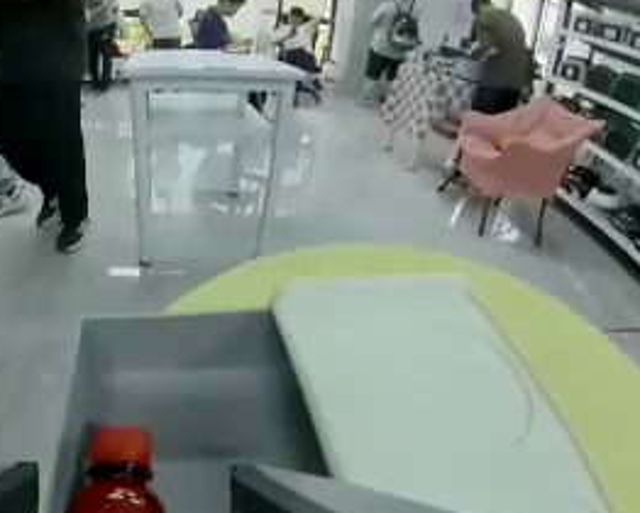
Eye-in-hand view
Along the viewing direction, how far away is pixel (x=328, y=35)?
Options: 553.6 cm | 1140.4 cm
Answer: 553.6 cm
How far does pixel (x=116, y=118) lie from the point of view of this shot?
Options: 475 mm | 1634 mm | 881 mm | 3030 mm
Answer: 3030 mm
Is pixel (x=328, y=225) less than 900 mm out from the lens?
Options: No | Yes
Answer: No
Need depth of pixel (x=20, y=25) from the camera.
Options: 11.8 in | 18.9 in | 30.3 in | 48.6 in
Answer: 30.3 in
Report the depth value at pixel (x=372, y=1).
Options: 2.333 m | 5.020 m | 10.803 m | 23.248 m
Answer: 5.020 m
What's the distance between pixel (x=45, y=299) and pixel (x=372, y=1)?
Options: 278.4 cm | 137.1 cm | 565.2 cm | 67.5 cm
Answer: 565.2 cm
